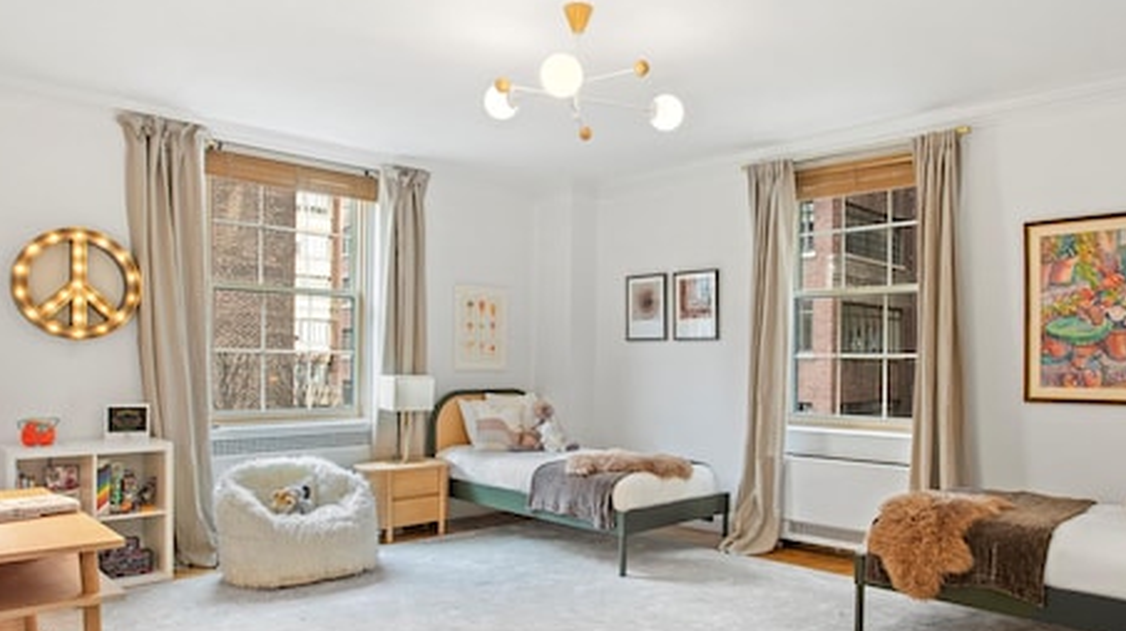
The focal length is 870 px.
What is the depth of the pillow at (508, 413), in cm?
641.8
